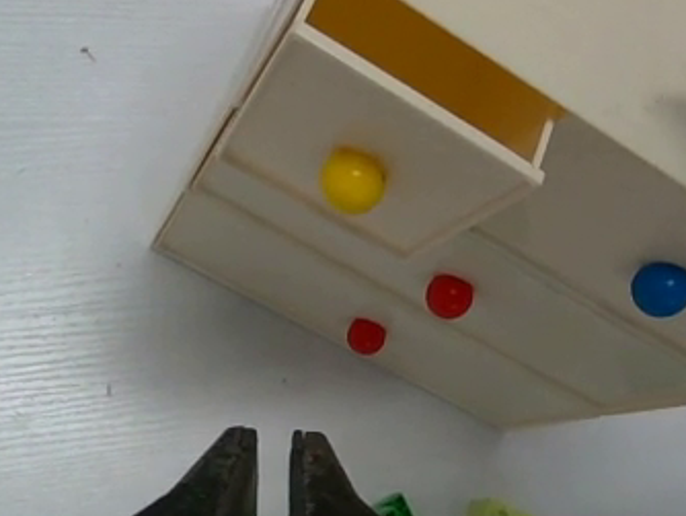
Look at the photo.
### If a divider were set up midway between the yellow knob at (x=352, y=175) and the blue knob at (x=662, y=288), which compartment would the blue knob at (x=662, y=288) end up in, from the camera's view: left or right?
Right.

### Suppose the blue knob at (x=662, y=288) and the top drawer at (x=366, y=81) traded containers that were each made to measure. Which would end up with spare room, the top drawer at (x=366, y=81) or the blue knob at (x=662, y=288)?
The blue knob.

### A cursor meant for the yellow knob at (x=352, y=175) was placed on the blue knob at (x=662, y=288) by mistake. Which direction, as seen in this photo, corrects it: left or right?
Left.

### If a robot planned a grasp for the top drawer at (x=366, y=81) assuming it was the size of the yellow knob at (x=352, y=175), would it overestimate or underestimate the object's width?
Underestimate.

